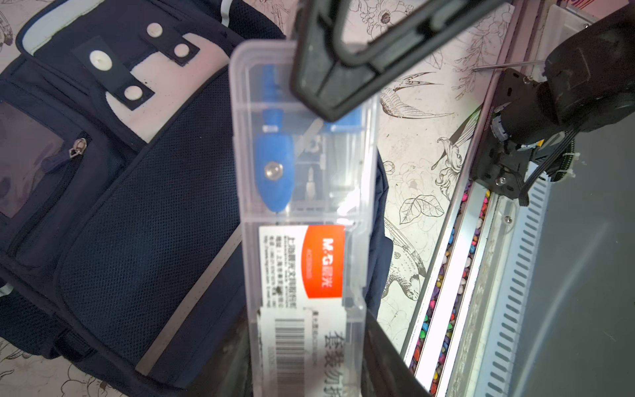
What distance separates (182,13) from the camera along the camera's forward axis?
9.47 inches

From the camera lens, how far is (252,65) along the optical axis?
6.1 cm

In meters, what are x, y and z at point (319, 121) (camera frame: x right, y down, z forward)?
(0.004, -0.019, 0.064)

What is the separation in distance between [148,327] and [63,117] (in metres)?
0.189

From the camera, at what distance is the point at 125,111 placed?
19.2cm

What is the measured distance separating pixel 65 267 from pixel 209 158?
0.412 feet

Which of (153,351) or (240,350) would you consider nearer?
(240,350)

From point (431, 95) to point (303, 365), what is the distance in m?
0.386

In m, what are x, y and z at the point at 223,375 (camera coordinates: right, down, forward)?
(-0.024, 0.049, 0.065)

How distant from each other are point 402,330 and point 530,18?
1.789 feet

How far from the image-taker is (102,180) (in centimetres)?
17.7

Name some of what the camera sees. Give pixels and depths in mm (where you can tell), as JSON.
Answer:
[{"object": "blue compass", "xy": [275, 164], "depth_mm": 66}, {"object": "dark mesh pocket", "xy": [154, 223]}]

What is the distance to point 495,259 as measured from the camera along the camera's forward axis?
0.958ft

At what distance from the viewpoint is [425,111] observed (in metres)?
0.337

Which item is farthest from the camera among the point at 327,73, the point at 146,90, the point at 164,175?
the point at 146,90

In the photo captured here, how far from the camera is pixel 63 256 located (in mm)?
163

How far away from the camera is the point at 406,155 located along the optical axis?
31.7cm

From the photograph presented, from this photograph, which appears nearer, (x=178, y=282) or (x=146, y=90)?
(x=178, y=282)
